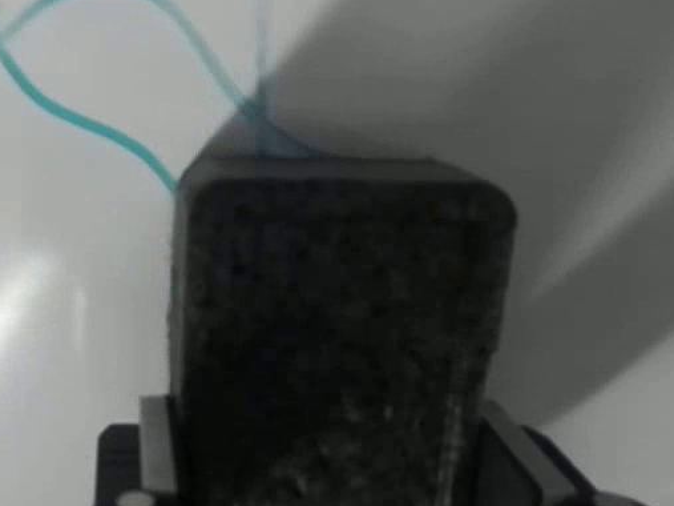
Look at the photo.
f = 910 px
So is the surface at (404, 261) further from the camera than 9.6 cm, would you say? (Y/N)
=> Y.
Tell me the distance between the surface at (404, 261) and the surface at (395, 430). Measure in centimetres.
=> Roughly 2.7 cm.
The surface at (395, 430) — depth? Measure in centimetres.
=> Roughly 14.6 cm.
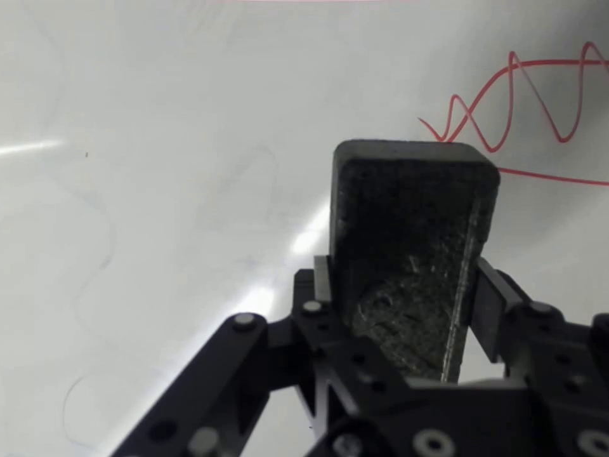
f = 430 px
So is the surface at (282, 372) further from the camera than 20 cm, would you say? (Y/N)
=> N.
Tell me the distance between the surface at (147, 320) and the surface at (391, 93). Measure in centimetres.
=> Roughly 23.9 cm.
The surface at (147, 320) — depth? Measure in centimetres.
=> Roughly 33.1 cm.
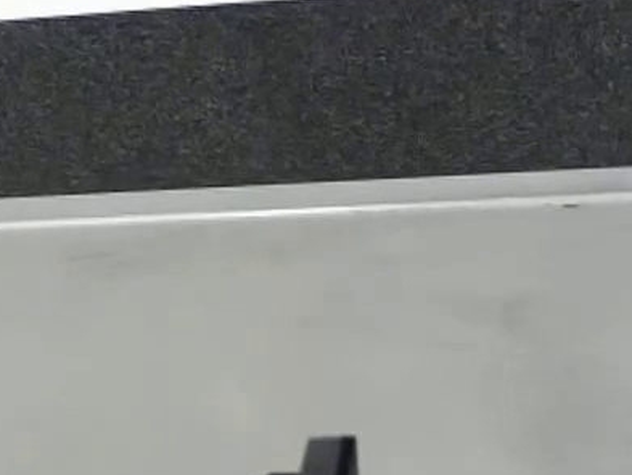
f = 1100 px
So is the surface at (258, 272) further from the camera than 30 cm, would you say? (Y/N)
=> Y.
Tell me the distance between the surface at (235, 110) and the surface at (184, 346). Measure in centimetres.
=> Roughly 136.8 cm.
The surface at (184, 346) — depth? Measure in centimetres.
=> Roughly 45.3 cm.
